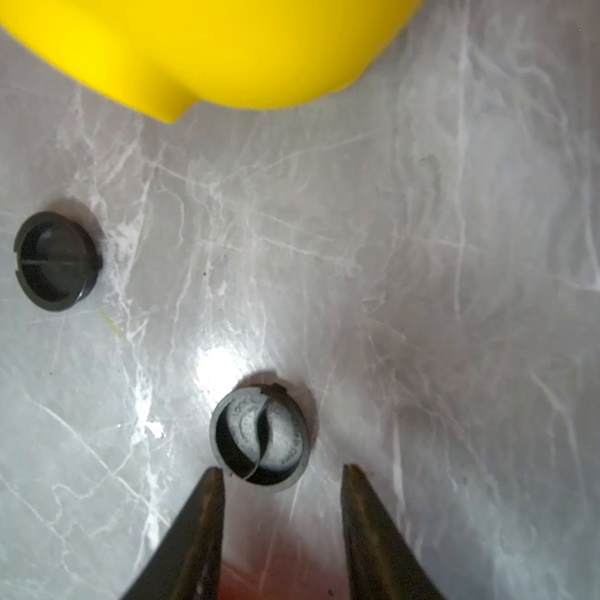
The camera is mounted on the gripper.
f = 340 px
Q: Determine whether the black plug @ (259,444) is narrower than 0.05 m. Reply YES or NO.
A: YES
